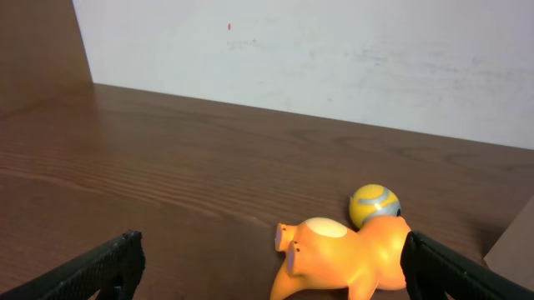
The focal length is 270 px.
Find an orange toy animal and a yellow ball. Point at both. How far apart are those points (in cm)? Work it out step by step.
Orange toy animal: pixel (338, 258), depth: about 22.0 cm
Yellow ball: pixel (375, 202), depth: about 29.9 cm
Gap across the image: about 6.9 cm
Depth gap = 29.9 - 22.0 = 7.9 cm
Straight-line distance = sqrt(gap across the image^2 + depth gap^2) = sqrt(6.9^2 + 7.9^2) = 10.5 cm
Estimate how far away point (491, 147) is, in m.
0.563
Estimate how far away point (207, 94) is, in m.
0.621
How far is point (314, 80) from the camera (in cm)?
56.5
